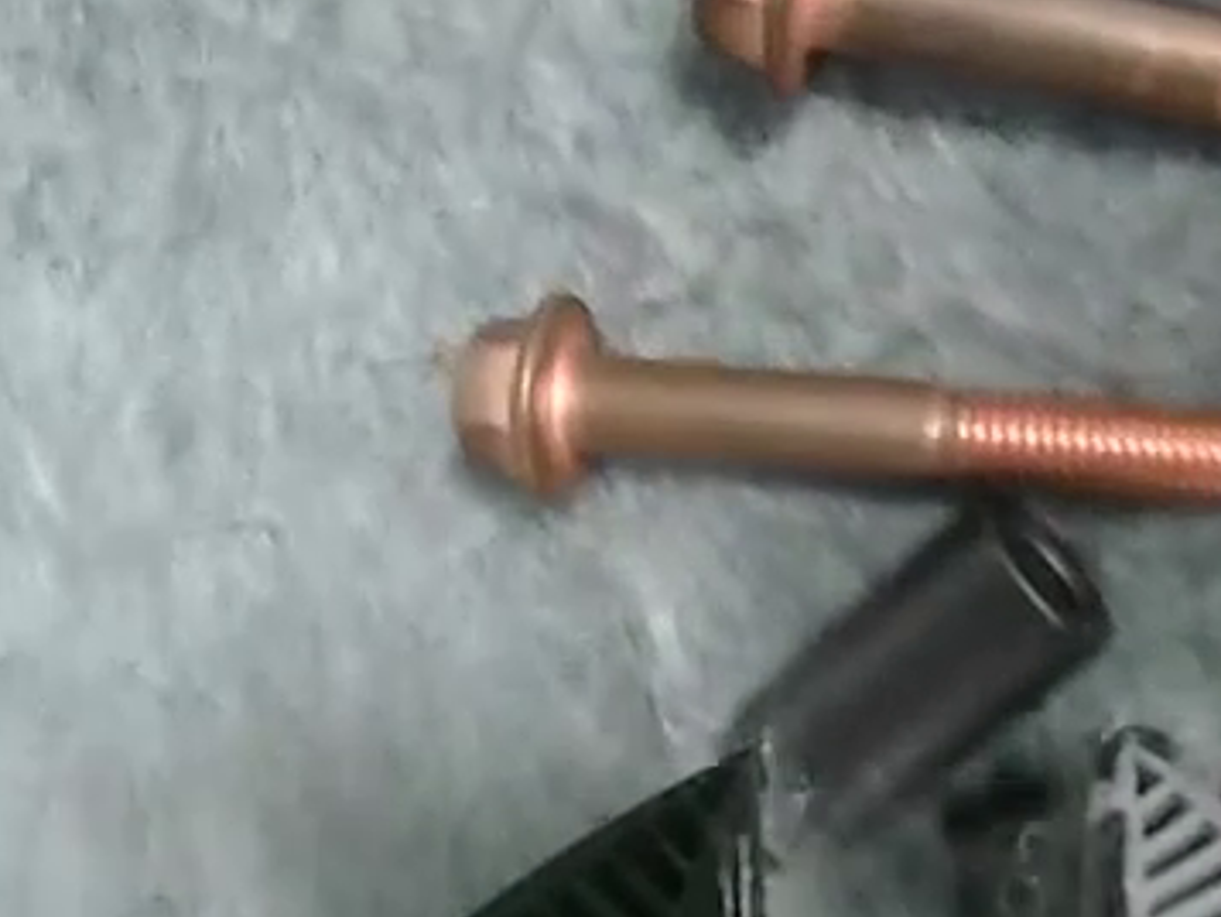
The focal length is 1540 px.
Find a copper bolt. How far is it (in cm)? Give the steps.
Position in the image: (548, 402)
Edge pixels: (452, 394), (1109, 401)
Size in pixels = √((1109 − 452)² + (401 − 394)²) = 657 px
Actual size ≈ 6.1 cm
Depth = focal length × actual size ÷ size in pixels = 1540 × 6.1 ÷ 657 = 14.3 cm
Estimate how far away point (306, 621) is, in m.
0.173
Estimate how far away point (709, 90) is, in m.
0.146
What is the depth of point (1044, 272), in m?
0.141
